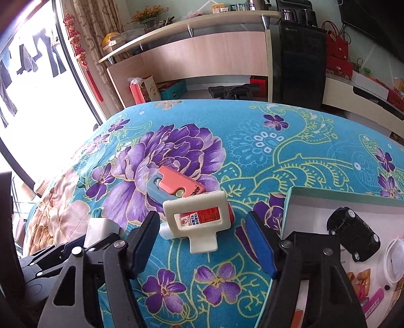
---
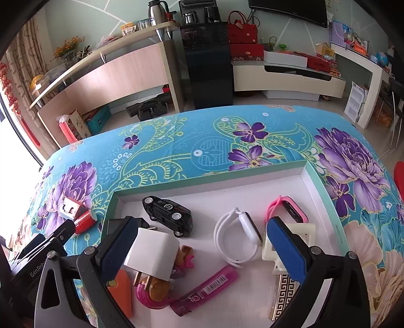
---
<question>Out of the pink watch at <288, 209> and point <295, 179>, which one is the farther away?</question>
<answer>point <295, 179></answer>
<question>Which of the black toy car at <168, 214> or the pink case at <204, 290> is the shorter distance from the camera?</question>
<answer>pink case</answer>
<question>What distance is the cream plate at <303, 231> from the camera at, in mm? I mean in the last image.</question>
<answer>114</answer>
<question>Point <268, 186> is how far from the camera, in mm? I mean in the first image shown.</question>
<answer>166</answer>
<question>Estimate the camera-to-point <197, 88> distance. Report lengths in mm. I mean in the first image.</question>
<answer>1514</answer>
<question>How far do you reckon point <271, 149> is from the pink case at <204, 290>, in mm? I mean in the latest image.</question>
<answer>233</answer>
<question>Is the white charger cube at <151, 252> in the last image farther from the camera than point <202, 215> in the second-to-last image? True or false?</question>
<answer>False.</answer>
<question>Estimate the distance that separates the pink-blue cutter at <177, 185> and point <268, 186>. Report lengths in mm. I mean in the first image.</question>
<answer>104</answer>
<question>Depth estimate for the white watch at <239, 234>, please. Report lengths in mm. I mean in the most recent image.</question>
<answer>169</answer>
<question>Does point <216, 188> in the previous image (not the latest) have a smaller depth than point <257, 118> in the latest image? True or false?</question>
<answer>True.</answer>
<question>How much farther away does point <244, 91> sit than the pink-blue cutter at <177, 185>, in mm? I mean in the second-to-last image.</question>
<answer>701</answer>
